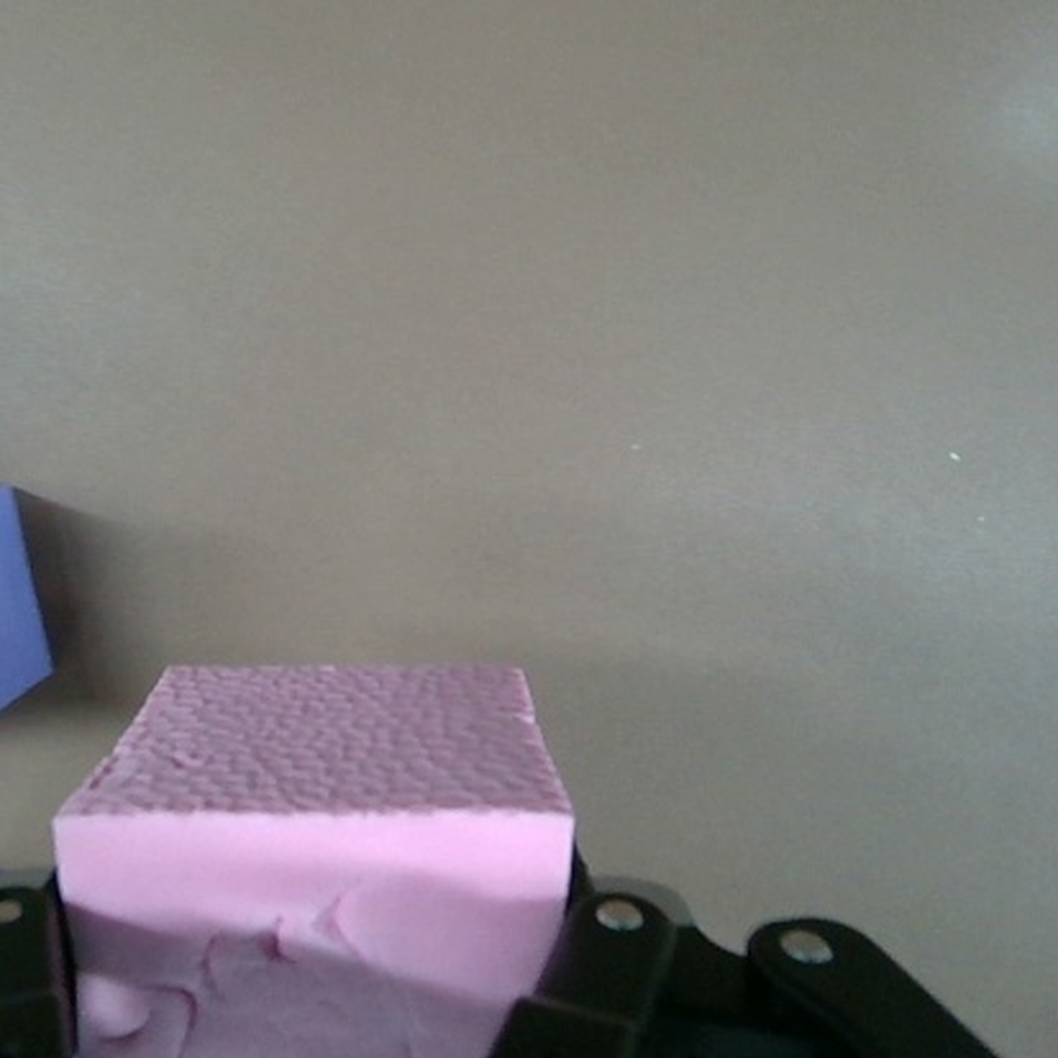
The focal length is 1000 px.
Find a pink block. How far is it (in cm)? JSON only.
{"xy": [318, 856], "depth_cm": 11.3}
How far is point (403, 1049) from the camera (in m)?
0.12
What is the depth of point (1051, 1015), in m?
0.32
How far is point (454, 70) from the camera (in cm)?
30.0
